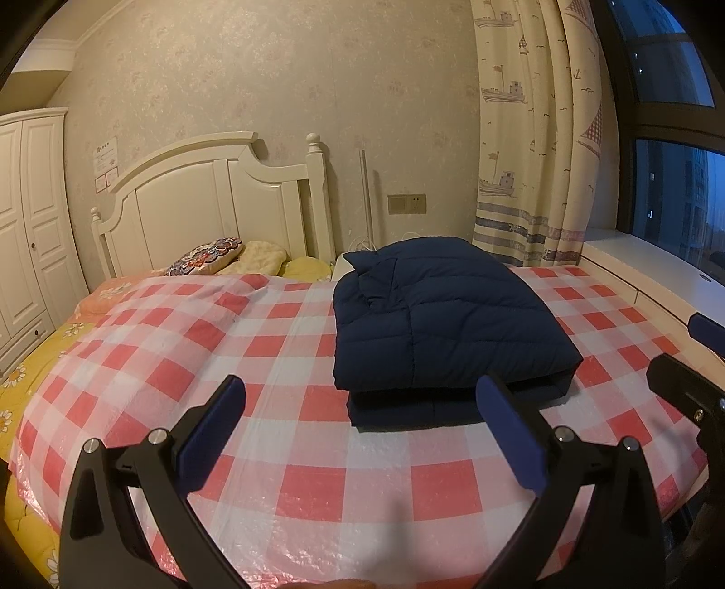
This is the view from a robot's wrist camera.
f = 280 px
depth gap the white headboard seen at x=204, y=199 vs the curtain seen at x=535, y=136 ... 508 mm
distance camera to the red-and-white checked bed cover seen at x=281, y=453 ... 250 mm
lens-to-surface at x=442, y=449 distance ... 241 mm
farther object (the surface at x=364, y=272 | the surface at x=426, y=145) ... the surface at x=426, y=145
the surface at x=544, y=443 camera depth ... 63 mm
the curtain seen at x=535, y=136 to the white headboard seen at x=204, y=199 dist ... 1459 mm
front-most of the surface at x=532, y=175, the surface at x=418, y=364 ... the surface at x=418, y=364
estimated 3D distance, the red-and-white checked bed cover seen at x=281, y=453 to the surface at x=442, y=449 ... 165 mm
